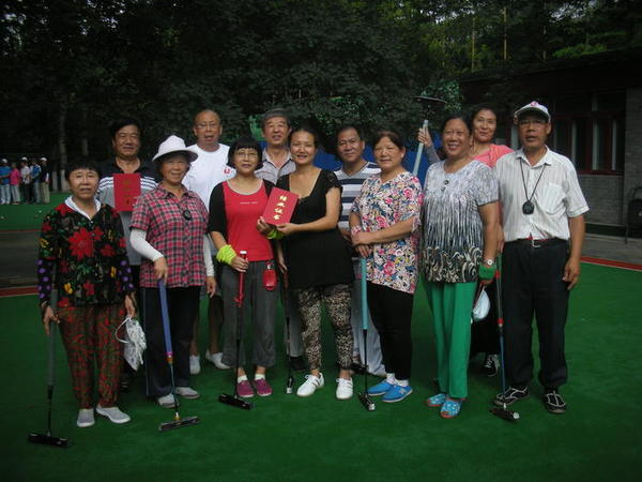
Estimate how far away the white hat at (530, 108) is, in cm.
341.6
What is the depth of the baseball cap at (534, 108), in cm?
346.7
